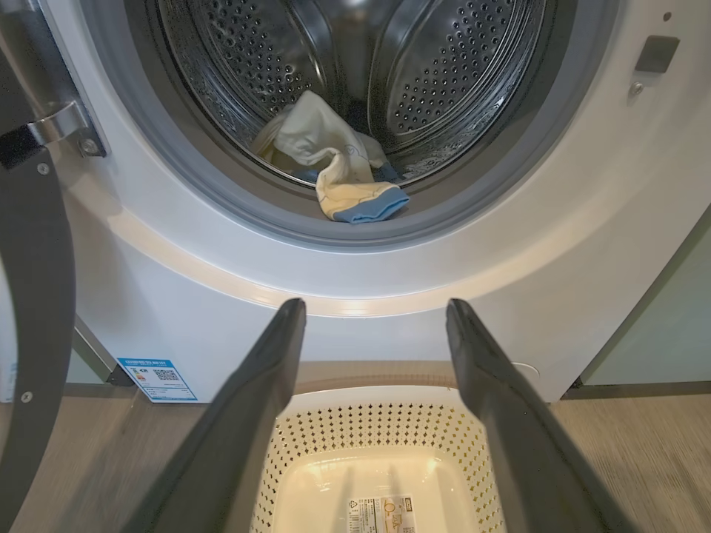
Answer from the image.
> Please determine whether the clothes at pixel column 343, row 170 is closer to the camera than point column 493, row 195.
No.
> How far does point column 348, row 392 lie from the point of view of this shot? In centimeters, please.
Approx. 42.8 centimeters.
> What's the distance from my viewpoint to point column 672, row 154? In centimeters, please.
Approx. 23.9 centimeters.
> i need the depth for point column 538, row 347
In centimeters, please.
Approx. 41.2 centimeters.
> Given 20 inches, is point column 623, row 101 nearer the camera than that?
Yes.
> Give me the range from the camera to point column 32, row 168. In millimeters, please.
Approx. 232 millimeters.
